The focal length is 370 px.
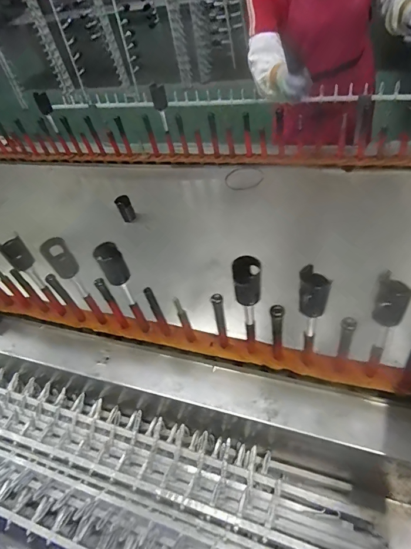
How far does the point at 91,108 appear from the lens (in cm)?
155.2

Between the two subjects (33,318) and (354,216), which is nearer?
(33,318)

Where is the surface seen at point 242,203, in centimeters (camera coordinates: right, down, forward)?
(10.6, -20.2, 105.1)

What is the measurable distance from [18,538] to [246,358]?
0.524 m

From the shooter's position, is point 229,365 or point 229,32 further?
point 229,32

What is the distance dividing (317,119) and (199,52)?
146.0cm

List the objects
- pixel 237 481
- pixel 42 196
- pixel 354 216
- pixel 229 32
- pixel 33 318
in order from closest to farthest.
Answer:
pixel 237 481
pixel 33 318
pixel 354 216
pixel 42 196
pixel 229 32

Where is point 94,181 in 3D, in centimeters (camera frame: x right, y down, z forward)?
(-37.6, -31.3, 125.2)

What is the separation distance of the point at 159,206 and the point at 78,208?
0.967 ft

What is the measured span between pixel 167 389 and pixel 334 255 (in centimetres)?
59.8

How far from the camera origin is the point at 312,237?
101.5 centimetres

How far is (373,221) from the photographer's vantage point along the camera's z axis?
97.9 centimetres

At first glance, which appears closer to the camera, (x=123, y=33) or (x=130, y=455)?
(x=130, y=455)

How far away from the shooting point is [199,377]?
69.8 cm

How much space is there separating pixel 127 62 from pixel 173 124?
61.52 inches

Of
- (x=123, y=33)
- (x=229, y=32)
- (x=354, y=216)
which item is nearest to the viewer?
(x=354, y=216)

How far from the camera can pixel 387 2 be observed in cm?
116.6

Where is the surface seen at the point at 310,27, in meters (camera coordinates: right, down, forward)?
(0.343, -0.808, 1.212)

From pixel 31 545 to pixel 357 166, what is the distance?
1115mm

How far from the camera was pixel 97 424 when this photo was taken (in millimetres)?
741

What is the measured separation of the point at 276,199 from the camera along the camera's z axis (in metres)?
1.007

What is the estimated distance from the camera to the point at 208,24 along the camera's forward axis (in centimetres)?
235.2

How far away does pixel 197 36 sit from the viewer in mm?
2297
